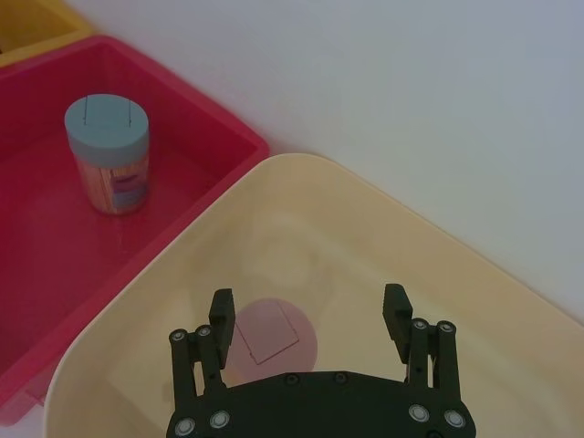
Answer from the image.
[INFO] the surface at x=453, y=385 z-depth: 12.0 cm
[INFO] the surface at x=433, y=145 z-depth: 23.5 cm
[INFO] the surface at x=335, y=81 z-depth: 23.9 cm
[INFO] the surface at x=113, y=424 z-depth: 21.2 cm
